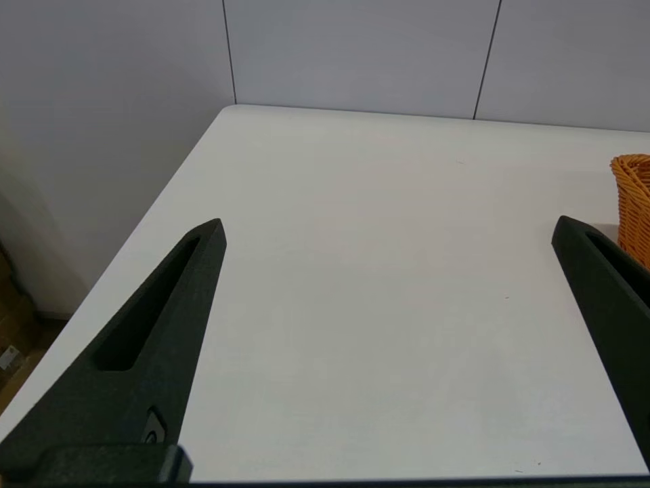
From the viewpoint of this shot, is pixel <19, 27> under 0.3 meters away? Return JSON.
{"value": false}

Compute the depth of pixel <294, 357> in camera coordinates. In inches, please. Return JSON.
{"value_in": 13.6}

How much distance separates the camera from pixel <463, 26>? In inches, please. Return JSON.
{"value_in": 23.7}

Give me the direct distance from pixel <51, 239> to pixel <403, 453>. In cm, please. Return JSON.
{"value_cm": 86.5}

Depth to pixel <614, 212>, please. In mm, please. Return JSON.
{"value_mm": 511}

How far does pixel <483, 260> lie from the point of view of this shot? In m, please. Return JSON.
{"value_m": 0.438}

